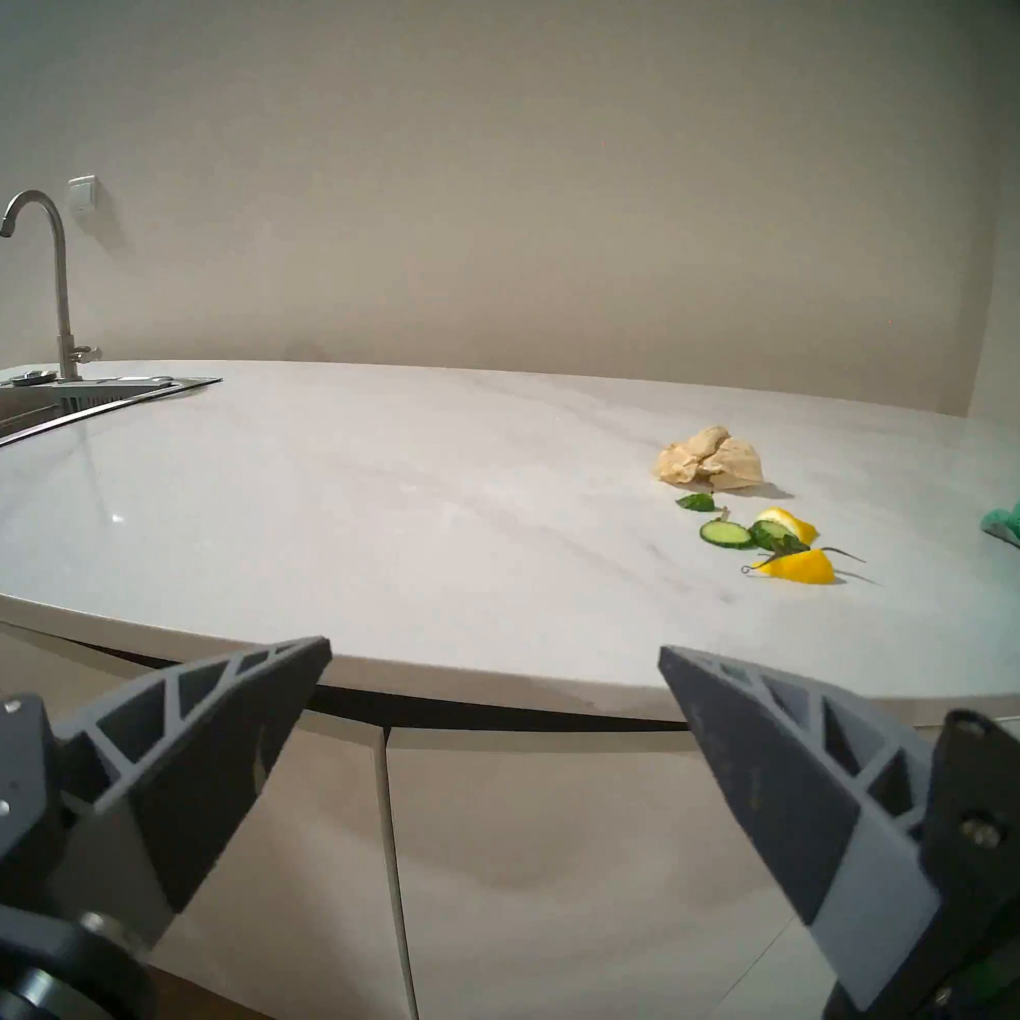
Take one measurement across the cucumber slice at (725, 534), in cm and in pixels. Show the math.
Actual size ~ 2.6 cm
Edge pixels: (701, 526), (750, 542)
Size in the image = sqrt((750 - 701)**2 + (542 - 526)**2) = 52 px
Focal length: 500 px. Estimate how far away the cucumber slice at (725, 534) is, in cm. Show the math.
Distance from the camera = focal length * actual size / size in the image = 500 * 2.6 / 52 = 25.0 cm
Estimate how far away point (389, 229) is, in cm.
99.5
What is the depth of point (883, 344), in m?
1.065
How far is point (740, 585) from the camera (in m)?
0.219
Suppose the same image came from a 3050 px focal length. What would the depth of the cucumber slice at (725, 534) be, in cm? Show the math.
Distance from the camera = focal length * actual size / size in the image = 3050 * 2.6 / 52 = 152.5 cm
